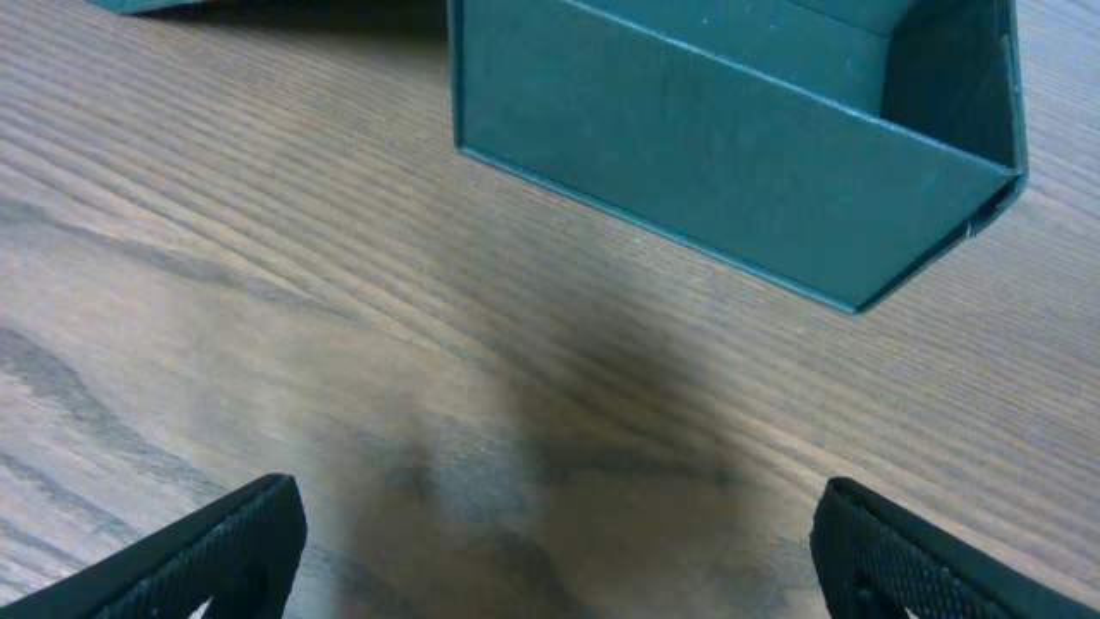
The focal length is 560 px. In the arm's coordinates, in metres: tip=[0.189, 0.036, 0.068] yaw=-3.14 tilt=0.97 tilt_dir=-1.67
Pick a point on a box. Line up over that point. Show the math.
Box: pixel (788, 129)
Going straight down, the gripper lands at: (509, 553)
Offset right in the picture ~ 0.074 m
Offset up in the picture ~ 0.114 m
Picture right, in the arm's axes = (cos(yaw), sin(yaw)) = (cos(-3.14), sin(-3.14)) = (-1.000, -0.002)
Picture up, in the arm's axes = (-sin(yaw), cos(yaw)) = (0.002, -1.000)
Move = offset right * picture right + offset up * picture up = 0.074 * (-1.000, -0.002) + 0.114 * (0.002, -1.000) = (-0.074, -0.114) m
Target = tip + move = (0.189, 0.036) + (-0.074, -0.114) = (0.115, -0.078) m
Distance to move = sqrt((-0.074)**2 + (-0.114)**2) = 0.136 m
Lined up before moving (within 0.02 m)? 0.136 >= 0.02, so no
